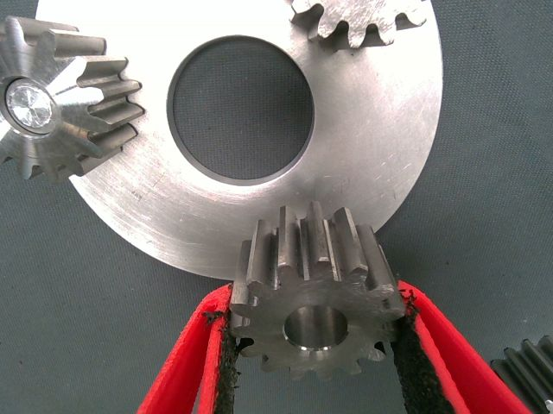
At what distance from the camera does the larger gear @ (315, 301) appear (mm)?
76 millimetres.
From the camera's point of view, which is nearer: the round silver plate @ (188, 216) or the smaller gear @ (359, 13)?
The smaller gear.
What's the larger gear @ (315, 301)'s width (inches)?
1.6 inches.
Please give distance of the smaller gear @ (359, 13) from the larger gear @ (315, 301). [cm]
6.8 centimetres.
